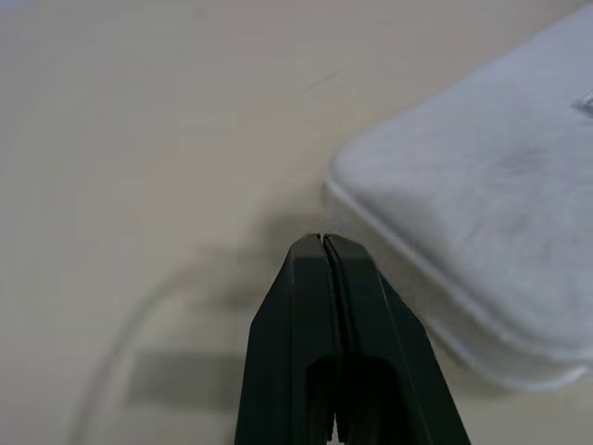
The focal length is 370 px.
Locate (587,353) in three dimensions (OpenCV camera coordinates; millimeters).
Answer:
(59, 26, 73)

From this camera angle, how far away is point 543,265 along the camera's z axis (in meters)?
0.083

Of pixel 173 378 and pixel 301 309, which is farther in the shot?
pixel 173 378

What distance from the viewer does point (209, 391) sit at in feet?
0.344

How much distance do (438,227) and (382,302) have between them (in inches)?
1.39

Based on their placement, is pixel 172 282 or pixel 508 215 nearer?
pixel 508 215

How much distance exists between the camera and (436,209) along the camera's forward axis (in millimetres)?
96

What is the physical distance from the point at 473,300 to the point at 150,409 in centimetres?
9.2

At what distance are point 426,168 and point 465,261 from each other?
3.3 cm

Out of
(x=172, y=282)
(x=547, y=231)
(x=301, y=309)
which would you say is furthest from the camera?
(x=172, y=282)

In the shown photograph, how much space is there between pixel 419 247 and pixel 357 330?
0.038 meters

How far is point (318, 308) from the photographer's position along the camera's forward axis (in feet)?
0.213

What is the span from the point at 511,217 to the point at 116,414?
0.122m

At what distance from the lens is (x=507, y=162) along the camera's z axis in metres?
0.105

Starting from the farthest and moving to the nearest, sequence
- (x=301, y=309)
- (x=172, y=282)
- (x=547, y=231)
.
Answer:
(x=172, y=282) → (x=547, y=231) → (x=301, y=309)

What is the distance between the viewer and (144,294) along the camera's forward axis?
12.8 centimetres

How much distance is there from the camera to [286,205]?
13.6 centimetres

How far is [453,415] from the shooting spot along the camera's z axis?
0.054 meters

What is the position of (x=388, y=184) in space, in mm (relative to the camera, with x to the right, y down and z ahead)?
(27, -11, 107)

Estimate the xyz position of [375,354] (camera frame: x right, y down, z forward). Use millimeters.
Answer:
(13, 21, 59)

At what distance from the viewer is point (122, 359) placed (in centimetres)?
11.5

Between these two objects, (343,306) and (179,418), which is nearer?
(343,306)
